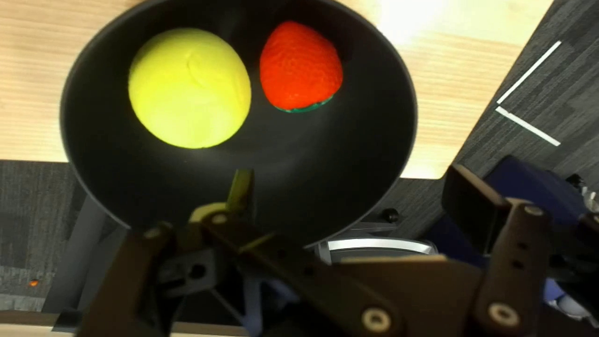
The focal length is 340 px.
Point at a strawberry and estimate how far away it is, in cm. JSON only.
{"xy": [300, 68], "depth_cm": 16.9}
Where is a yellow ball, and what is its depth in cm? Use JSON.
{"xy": [190, 88], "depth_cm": 14.5}
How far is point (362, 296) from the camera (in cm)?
7.3
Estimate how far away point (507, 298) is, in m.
0.07
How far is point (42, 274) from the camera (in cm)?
167.6
